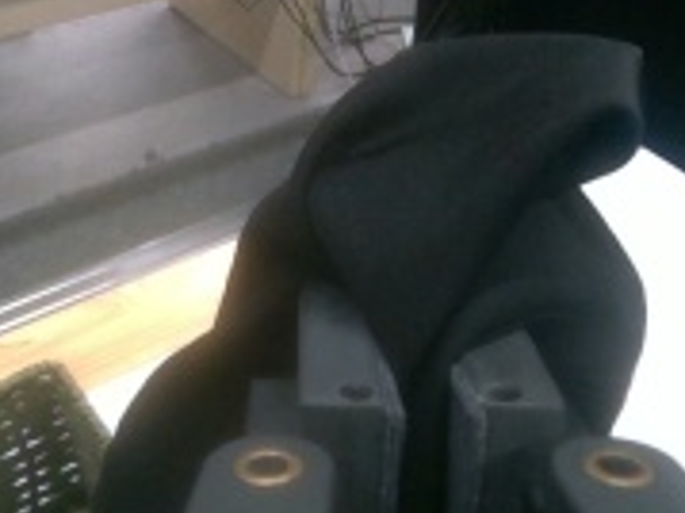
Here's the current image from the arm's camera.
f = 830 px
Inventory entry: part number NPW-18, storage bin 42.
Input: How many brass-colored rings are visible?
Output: Two rings.
Input: The spot at pixel <89, 423> or the cloth near <476, 212>: which one is nearer the camera?
Output: the cloth near <476, 212>
Input: Range to the spot at pixel <254, 143>?
Output: 1.861 m
Input: Could you estimate how far the spot at pixel <89, 304> is from the camera?
Output: 0.628 m
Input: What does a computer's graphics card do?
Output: It processes images and video so they can be shown on a display.
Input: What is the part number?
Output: The part number is NPW-18.
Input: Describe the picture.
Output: A robot gripper holds a bunched dark cloth, with a grey surface, some wires and a dark green perforated object in the background.
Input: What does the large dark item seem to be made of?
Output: It seems to be made of soft, dark fabric.
